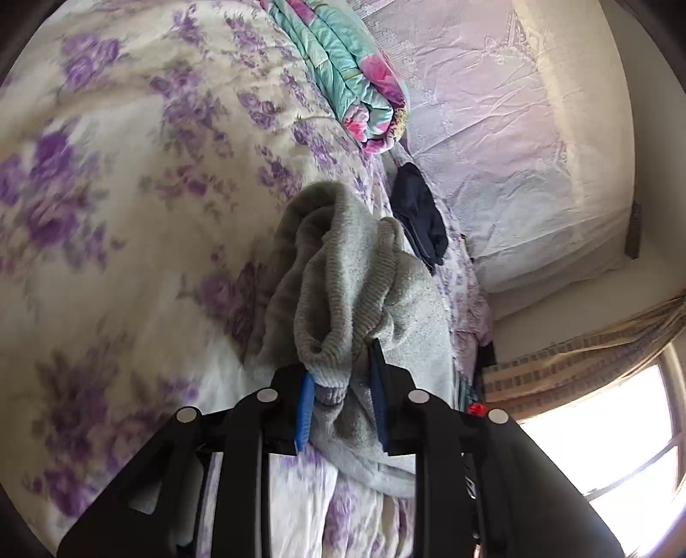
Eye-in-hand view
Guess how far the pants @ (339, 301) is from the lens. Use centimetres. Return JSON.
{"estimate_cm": 10.2}
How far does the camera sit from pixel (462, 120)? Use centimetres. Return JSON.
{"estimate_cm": 64.5}
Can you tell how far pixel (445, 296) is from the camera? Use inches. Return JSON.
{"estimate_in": 33.3}
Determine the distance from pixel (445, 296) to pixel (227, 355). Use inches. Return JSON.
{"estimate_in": 33.4}
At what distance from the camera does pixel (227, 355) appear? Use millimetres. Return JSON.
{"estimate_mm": 101}
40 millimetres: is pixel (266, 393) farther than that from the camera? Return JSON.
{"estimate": true}
